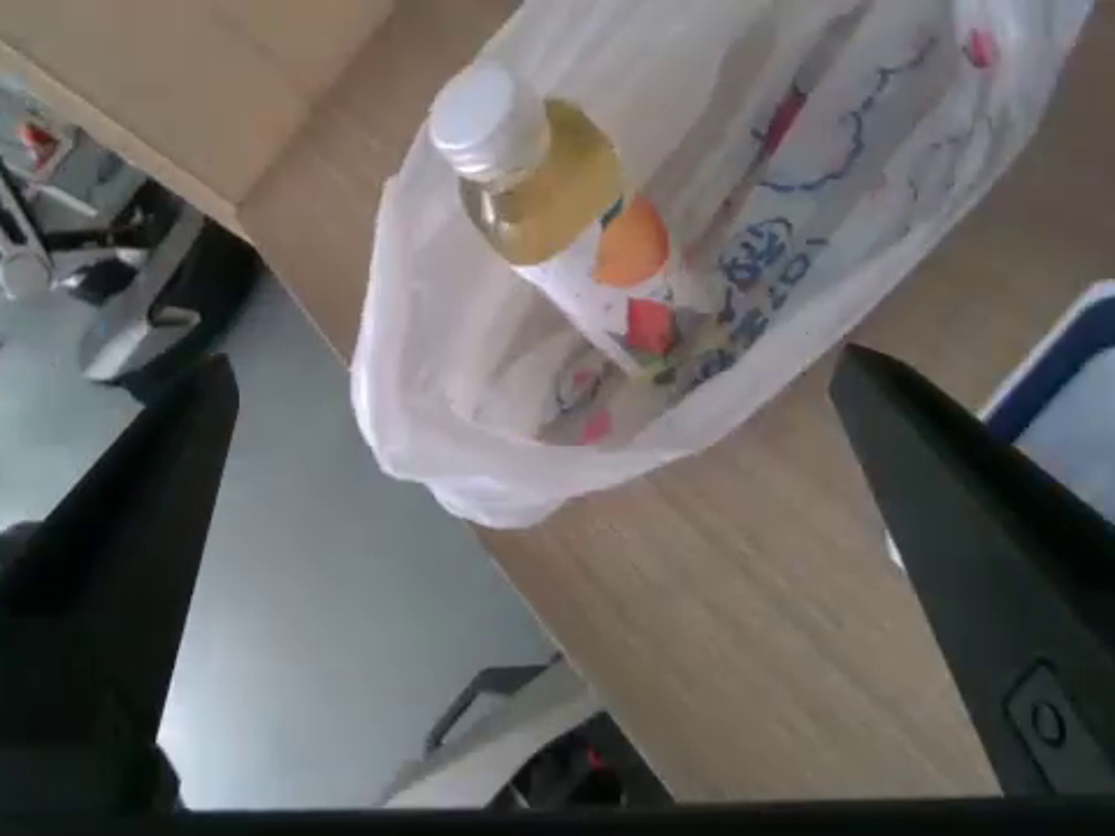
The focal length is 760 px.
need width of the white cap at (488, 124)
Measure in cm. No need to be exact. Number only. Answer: 4
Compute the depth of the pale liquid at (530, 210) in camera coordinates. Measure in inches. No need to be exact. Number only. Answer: 11
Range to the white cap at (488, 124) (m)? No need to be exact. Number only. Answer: 0.25
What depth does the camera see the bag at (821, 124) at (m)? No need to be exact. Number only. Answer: 0.38
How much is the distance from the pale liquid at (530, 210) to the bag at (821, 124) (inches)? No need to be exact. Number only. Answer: 8
